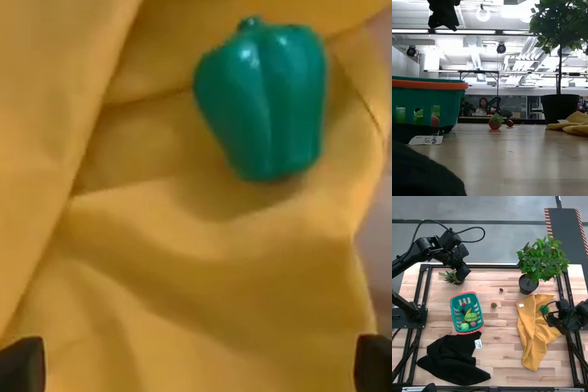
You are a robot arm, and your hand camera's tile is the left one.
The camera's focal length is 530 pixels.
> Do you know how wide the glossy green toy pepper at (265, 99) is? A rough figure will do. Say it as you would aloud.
Two inches
